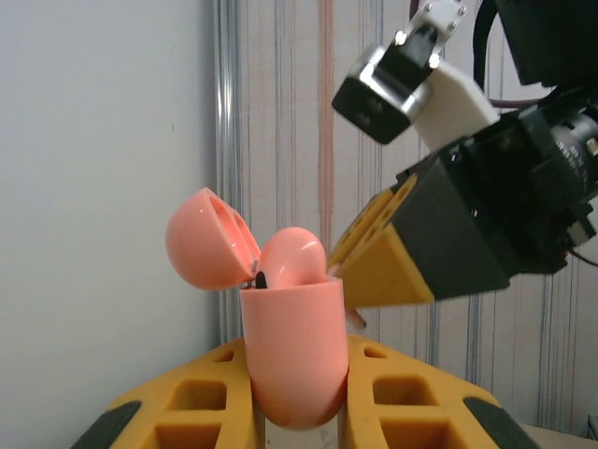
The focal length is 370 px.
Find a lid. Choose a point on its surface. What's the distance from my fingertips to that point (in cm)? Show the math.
Where the fingertips would meet: pixel (298, 355), depth ≈ 9.4 cm
Lid: pixel (212, 250), depth ≈ 7.2 cm
Ahead = object depth - fingertip depth = 7.2 - 9.4 = -2.2 cm
Right of the fingertips ≈ -1.7 cm
Down from the fingertips ≈ -2.9 cm
Distance = √(ahead² + right² + down²) = √((-2.2)² + (-1.7)² + (-2.9)²) = 4.0 cm
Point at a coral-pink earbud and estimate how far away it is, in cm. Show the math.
Position in the image: (291, 261)
Opposite edges: (259, 259), (325, 256)
Apparent size = √((325 - 259)² + (259 - 256)²) = 66 px
Actual size ≈ 1.4 cm
Distance = focal length × actual size / apparent size = 370 × 1.4 / 66 = 7.8 cm
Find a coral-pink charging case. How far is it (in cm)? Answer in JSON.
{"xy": [293, 325], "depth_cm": 6.8}
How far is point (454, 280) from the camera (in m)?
0.145
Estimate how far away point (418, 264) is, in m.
0.144
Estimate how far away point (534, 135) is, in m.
0.141
